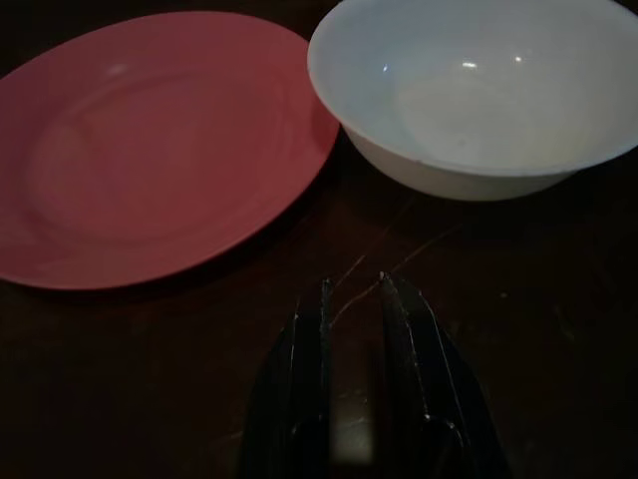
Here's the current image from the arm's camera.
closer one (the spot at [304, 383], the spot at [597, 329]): the spot at [304, 383]
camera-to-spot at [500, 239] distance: 6.8 inches
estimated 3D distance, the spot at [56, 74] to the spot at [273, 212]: 7.1 inches
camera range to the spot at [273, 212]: 6.8 inches
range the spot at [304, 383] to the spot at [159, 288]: 4.6 inches
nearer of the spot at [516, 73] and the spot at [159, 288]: the spot at [159, 288]
